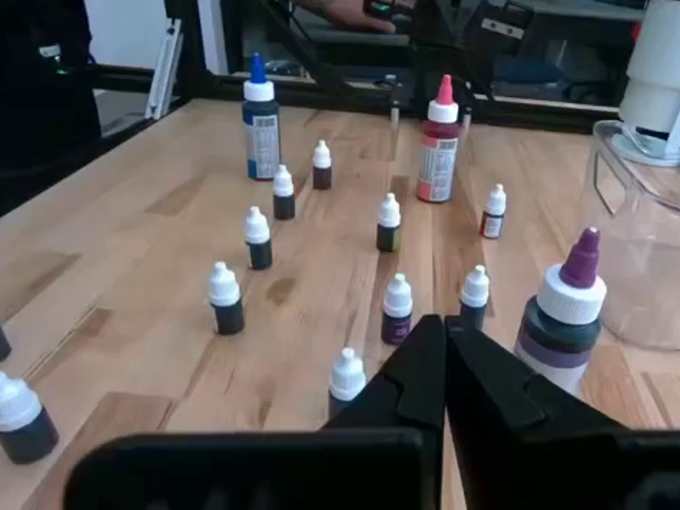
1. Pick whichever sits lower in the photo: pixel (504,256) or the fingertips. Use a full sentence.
In the photo, the fingertips appear lower than pixel (504,256).
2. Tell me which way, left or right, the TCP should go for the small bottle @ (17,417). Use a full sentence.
The small bottle @ (17,417) is positioned to the gripper's left.
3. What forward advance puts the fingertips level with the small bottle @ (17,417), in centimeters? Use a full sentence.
The along-axis distance from the fingertips to the small bottle @ (17,417) works out to 6.2 centimetres.
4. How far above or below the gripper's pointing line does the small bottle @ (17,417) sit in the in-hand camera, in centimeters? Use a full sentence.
The TCP, moving up or down in the tool frame to center on the small bottle @ (17,417), needs to go 7.8 centimetres down.
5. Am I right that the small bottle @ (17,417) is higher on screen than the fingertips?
No.
